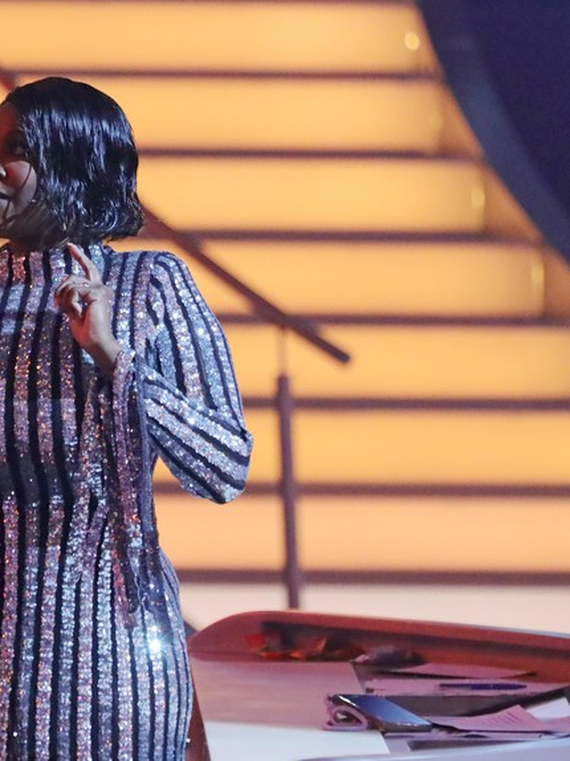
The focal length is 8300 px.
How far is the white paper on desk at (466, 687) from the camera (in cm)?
1228.1
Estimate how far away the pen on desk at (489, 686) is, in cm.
1225.8
